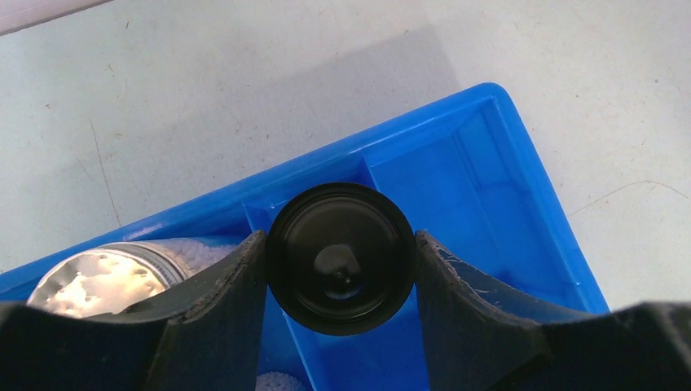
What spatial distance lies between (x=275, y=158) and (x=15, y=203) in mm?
211

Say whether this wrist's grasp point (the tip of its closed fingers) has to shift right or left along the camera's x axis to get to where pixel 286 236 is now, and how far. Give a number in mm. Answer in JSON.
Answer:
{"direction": "left", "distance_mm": 22}

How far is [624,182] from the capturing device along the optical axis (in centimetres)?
28.9

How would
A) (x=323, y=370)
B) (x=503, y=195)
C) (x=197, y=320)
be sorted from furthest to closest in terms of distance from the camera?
(x=323, y=370)
(x=503, y=195)
(x=197, y=320)

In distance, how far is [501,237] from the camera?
268mm

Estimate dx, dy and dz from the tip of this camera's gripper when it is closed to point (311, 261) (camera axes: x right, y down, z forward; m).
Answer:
(-0.012, 0.007, -0.013)

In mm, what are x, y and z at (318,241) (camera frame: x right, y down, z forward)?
(-11, 18, 137)

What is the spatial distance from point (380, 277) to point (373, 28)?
23.6 centimetres

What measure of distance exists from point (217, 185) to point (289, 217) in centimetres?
16.6

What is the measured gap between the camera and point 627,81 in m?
0.297

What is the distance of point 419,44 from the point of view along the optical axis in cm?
29.7

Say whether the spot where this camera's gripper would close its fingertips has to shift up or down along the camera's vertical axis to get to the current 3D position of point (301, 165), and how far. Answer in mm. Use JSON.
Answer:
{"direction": "up", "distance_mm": 35}

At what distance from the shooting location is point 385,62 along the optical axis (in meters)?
0.295

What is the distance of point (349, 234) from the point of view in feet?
0.452

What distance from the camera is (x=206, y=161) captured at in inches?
11.20

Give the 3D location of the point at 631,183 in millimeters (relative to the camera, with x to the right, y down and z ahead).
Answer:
(236, -11, 289)

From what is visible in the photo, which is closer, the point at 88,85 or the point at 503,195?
the point at 503,195

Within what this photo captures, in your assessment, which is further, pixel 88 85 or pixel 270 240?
pixel 88 85

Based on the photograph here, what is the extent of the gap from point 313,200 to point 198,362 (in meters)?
0.080

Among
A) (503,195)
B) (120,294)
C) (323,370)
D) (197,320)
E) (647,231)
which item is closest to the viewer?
(197,320)

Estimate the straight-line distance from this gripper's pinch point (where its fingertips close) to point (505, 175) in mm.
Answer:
131

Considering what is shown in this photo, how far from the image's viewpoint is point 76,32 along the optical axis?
29.2 centimetres

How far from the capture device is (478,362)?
0.245 ft

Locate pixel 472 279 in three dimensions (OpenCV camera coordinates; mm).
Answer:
(33, 22, 91)

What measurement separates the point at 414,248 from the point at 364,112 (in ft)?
0.576

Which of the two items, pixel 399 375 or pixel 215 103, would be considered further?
pixel 215 103
